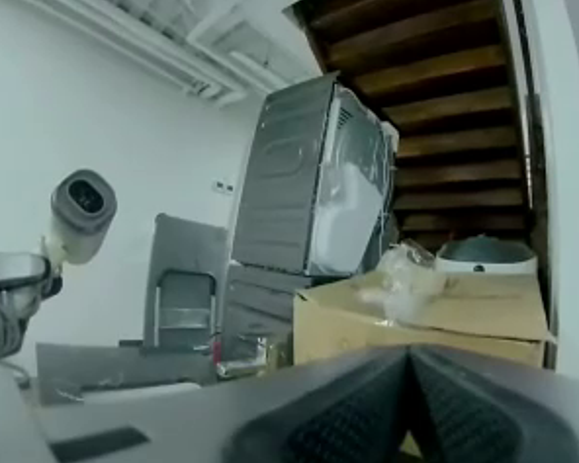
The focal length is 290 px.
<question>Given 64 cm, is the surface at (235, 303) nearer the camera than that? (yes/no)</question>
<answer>No.</answer>
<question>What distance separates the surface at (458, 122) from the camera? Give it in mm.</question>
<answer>Roughly 1670 mm.</answer>
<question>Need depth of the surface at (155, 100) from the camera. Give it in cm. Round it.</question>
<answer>Roughly 255 cm.</answer>
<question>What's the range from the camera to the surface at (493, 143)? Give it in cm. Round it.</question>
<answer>Roughly 157 cm.</answer>
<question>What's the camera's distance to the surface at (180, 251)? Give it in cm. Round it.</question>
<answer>Roughly 262 cm.</answer>
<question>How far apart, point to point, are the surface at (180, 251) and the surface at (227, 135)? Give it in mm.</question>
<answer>Roughly 1231 mm.</answer>
